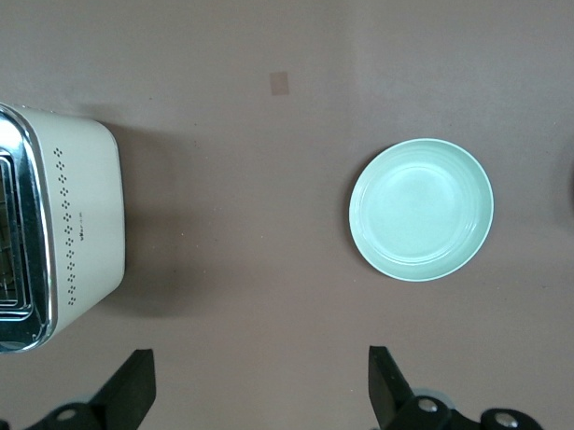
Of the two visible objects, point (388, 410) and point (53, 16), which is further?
point (53, 16)

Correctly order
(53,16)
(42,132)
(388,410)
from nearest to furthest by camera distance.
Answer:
(388,410)
(42,132)
(53,16)

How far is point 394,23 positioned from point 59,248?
483mm

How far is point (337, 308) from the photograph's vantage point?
0.543 m

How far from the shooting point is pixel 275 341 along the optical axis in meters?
0.552

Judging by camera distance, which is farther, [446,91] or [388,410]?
[446,91]

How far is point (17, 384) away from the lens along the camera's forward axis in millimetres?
565

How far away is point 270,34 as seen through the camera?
18.87 inches

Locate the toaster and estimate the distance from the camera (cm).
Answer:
(77, 216), 38.8 cm

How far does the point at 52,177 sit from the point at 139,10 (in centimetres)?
26.6

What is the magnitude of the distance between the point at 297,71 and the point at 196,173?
19.7 cm

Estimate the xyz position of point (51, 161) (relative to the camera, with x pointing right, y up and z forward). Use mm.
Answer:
(-228, 52, 348)

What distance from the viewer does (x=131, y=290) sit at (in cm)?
53.9

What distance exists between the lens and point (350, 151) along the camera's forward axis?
505 millimetres

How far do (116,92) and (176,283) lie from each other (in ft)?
0.921

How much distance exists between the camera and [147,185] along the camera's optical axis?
51.3 cm

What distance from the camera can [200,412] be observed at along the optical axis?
57.3 cm

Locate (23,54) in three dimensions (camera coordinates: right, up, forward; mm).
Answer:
(-353, 215, 483)
